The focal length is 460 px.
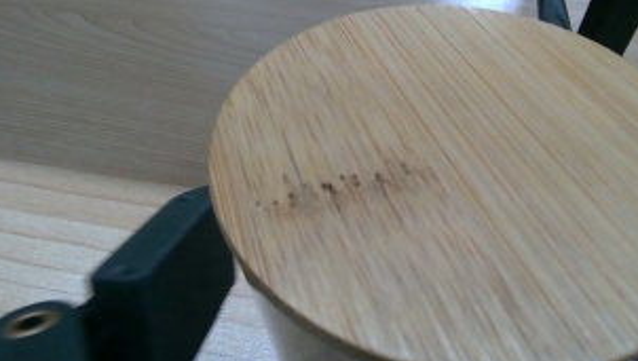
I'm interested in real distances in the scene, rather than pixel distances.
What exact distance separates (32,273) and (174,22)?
18.5 cm

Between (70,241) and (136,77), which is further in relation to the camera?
(136,77)

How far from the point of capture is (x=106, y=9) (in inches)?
12.82

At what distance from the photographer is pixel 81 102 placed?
261 mm

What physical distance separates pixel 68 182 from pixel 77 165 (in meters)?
0.011

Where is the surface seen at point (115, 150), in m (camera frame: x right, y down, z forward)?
(-0.099, -0.014, 0.235)

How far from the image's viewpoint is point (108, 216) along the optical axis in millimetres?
207

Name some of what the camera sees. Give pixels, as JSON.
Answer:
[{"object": "round bamboo lid", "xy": [470, 188]}]

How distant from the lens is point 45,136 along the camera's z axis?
0.245m

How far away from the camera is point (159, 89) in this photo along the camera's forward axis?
0.872ft

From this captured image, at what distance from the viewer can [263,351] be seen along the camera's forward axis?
0.547 ft

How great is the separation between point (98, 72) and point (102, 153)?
7.0 cm

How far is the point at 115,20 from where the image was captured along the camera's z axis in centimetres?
31.7

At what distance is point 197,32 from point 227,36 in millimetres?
19

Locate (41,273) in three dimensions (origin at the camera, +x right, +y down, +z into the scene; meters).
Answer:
(-0.109, 0.037, 0.191)

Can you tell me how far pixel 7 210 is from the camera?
213 millimetres
